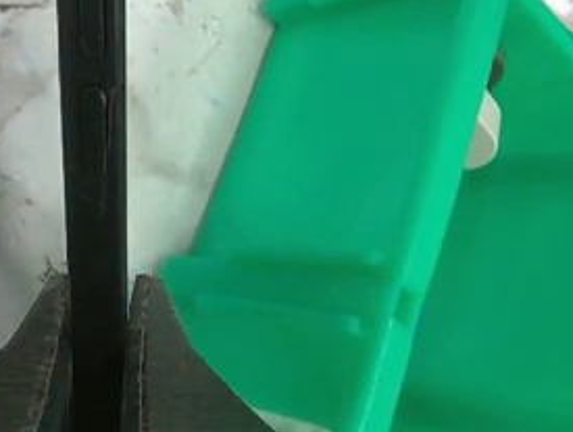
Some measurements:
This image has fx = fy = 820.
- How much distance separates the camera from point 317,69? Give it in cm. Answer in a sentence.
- Seen from the camera, point 317,69 lies at a depth of 22.4 cm.
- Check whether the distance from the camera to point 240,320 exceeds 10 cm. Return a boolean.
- True
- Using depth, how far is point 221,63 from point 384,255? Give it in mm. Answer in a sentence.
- The direct distance between point 221,63 and point 384,255 works out to 94 mm.
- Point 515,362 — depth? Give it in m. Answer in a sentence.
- The range from the camera to point 515,362 is 0.267 m.
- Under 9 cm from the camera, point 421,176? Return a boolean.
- False
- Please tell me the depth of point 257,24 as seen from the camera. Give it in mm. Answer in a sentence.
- In camera coordinates, point 257,24 has a depth of 248 mm.
